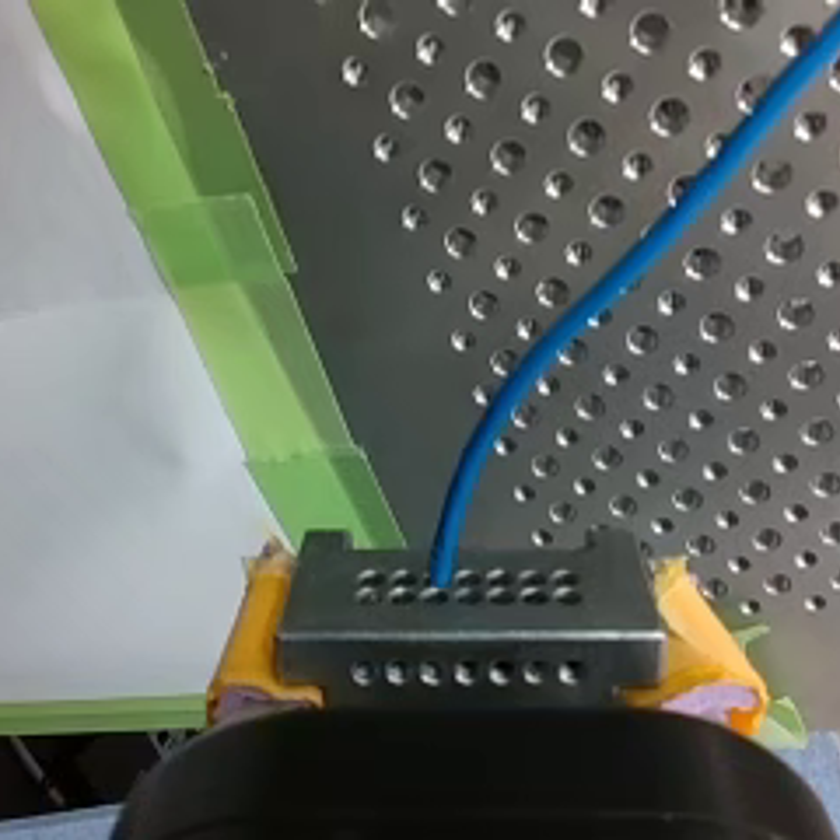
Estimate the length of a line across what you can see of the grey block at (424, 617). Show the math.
Actual span: about 4.3 cm
Edge pixels: (285, 617), (659, 617)
Span in pixels = 659 - 285 = 374 px
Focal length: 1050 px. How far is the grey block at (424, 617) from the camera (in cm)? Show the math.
Depth = focal length * actual span / span in pixels = 1050 * 4.3 / 374 = 12.1 cm
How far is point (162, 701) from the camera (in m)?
0.476
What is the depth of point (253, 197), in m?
0.290
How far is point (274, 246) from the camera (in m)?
0.299
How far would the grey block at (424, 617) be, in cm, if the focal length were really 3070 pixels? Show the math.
Depth = focal length * actual span / span in pixels = 3070 * 4.3 / 374 = 35.3 cm
